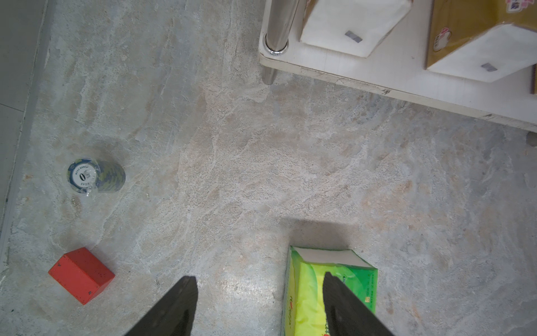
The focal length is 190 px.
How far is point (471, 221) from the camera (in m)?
0.297
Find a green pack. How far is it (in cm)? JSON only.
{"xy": [310, 263], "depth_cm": 21.7}
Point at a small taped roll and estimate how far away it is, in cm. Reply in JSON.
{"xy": [90, 174], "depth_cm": 21.7}
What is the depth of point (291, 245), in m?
0.269
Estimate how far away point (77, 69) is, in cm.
26.1
